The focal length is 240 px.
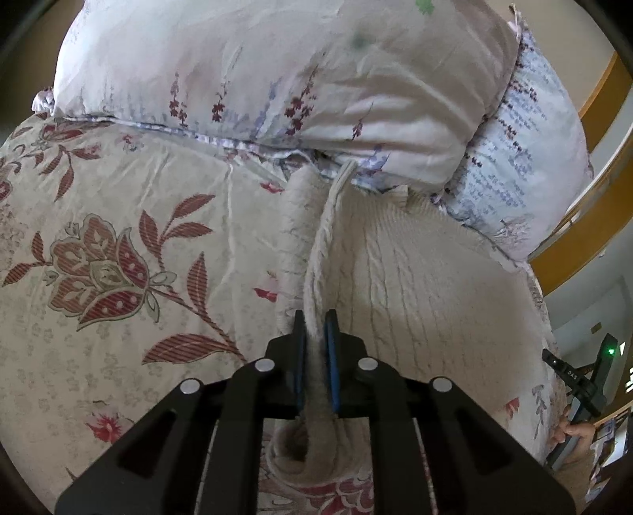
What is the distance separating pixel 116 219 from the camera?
0.122 metres

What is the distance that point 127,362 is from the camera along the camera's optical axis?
8.6 centimetres

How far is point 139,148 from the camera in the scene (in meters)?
0.160

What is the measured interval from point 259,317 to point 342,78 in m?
0.186

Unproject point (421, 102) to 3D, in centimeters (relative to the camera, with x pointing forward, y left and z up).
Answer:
(18.5, -10.5, 15.3)

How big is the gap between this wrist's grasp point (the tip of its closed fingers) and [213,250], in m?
0.078

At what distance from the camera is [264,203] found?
18.9 cm

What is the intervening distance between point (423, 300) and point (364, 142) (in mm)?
153

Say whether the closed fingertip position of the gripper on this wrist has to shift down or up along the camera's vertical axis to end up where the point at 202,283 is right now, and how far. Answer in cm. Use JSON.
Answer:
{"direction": "up", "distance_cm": 2.1}

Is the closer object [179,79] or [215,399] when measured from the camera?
[215,399]

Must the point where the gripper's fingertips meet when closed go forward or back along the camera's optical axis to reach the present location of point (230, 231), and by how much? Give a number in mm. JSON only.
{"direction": "forward", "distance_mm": 30}

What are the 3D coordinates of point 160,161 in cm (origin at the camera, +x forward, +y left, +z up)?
(16.4, 13.1, 8.4)

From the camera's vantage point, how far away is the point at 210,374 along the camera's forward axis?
0.106 metres

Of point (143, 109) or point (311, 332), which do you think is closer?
point (311, 332)

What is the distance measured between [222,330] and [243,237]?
0.218ft

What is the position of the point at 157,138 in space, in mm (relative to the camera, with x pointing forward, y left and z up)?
(175, 149, 114)

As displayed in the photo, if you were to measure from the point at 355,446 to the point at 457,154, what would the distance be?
32.6 centimetres

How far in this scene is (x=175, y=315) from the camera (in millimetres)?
113

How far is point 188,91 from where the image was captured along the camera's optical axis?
14.1 cm

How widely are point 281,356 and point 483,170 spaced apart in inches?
15.05

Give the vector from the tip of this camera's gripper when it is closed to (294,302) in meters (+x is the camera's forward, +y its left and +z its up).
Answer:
(0.009, 0.012, 0.010)

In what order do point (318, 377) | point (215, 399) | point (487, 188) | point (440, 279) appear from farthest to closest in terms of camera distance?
point (487, 188), point (440, 279), point (318, 377), point (215, 399)

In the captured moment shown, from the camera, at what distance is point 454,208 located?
13.34 inches

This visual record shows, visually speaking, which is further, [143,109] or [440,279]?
[440,279]

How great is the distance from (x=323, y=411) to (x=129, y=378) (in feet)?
0.315

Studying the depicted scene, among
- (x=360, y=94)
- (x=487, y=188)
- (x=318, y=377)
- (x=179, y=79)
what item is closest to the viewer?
(x=318, y=377)

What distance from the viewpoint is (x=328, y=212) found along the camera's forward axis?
6.69 inches
